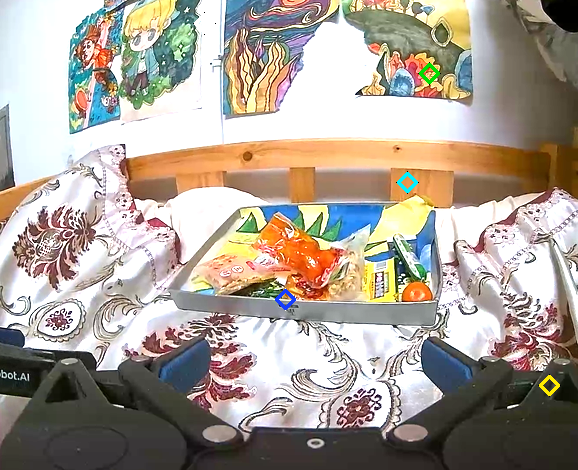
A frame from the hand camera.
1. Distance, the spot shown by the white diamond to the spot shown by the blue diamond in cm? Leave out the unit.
66.4
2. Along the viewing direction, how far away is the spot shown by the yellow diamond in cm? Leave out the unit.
5.7
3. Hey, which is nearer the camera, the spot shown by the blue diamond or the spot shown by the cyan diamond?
spot shown by the blue diamond
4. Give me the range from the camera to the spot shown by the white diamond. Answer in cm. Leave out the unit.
63.3
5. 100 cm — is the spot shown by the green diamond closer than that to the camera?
Yep.
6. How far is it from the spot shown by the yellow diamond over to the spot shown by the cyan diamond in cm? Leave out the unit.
54.7
